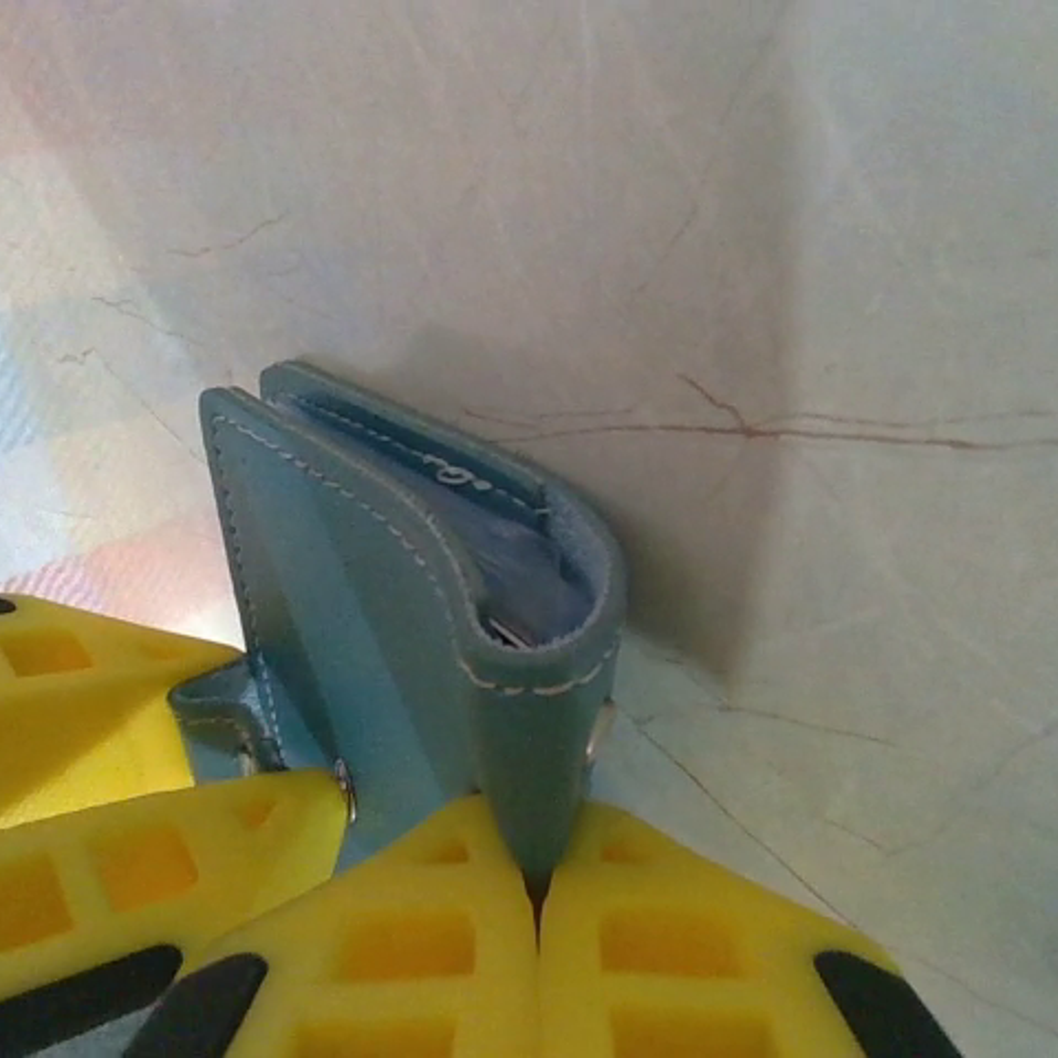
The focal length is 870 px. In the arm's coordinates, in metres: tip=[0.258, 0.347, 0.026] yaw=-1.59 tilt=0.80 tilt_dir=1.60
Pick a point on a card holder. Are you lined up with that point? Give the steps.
Card holder: at (433, 589)
Where the gripper would land, going straight down: (630, 785)
Offset right in the picture ≈ -0.009 m
Offset up in the picture ≈ 0.033 m
Picture right, in the arm's axes = (cos(yaw), sin(yaw)) = (cos(-1.59), sin(-1.59)) = (-0.019, -1.000)
Picture up, in the arm's axes = (-sin(yaw), cos(yaw)) = (1.000, -0.019)
Move = offset right · picture right + offset up · picture up = -0.009 · (-0.019, -1.000) + 0.033 · (1.000, -0.019) = (0.033, 0.008) m
Target = tip + move = (0.258, 0.347) + (0.033, 0.008) = (0.291, 0.355) m
Distance to move = √(0.033² + 0.008²) = 0.034 m
Lined up (within 0.02 m)? 0.034 ≥ 0.02, so no
